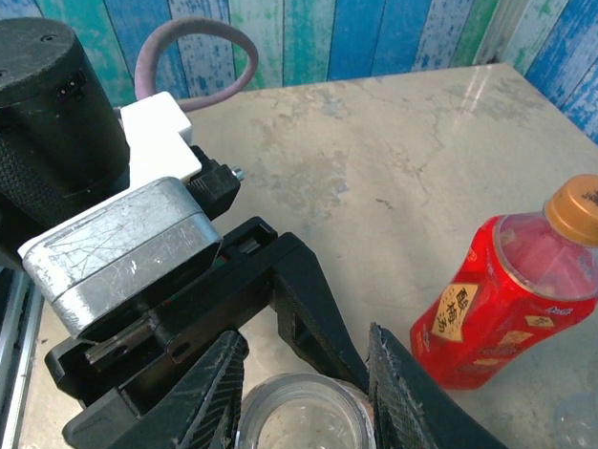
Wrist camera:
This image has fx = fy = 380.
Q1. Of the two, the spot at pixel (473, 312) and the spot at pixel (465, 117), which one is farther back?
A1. the spot at pixel (465, 117)

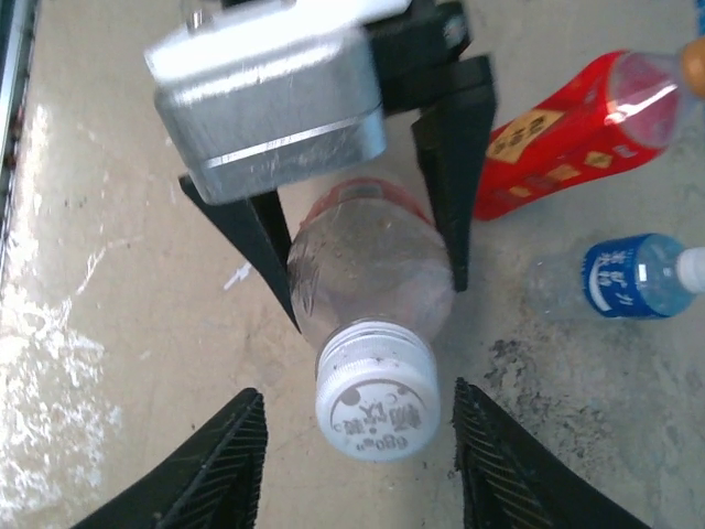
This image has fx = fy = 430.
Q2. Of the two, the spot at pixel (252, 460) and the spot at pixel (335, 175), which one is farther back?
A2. the spot at pixel (335, 175)

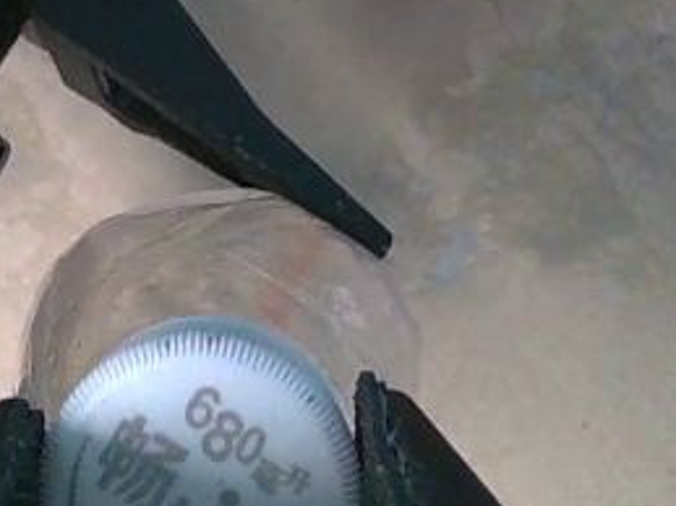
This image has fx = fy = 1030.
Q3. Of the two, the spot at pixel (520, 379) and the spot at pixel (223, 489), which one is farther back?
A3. the spot at pixel (520, 379)

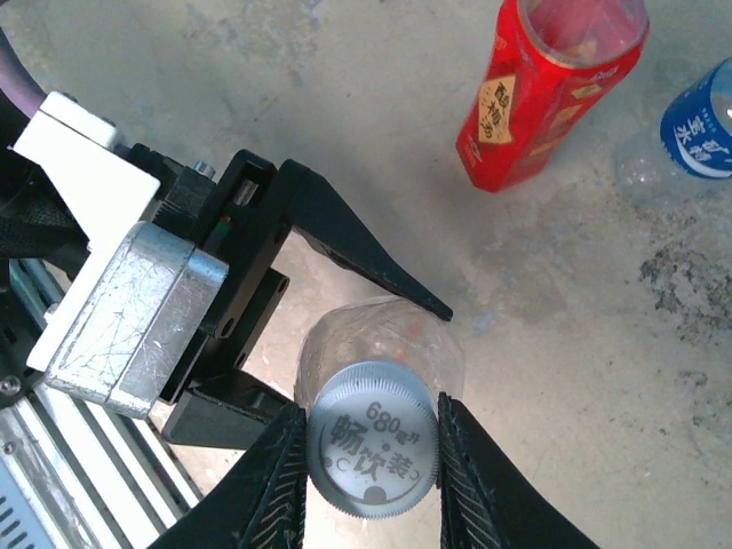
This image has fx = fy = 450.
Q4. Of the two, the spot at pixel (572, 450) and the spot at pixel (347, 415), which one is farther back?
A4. the spot at pixel (572, 450)

